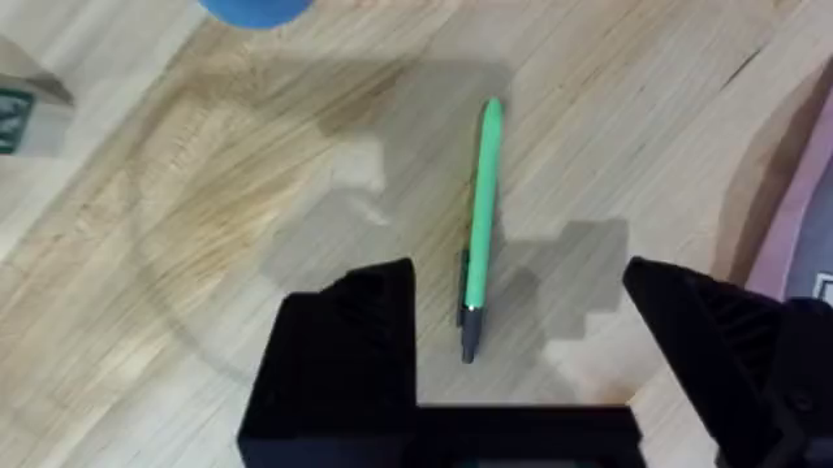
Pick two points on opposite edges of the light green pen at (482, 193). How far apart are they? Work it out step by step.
Real size ≈ 14.5 cm
Edges: (464, 360), (493, 98)
Size in the image = √((493 - 464)² + (360 - 98)²) = 264 px
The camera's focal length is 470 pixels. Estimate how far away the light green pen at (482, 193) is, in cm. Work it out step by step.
Distance from the camera = focal length · real size / size in the image = 470 · 14.5 / 264 = 25.8 cm
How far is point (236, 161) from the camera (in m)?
0.250
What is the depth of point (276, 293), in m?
0.262
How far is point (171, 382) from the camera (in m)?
0.264
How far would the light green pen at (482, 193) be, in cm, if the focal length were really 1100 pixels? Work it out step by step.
Distance from the camera = focal length · real size / size in the image = 1100 · 14.5 / 264 = 60.4 cm
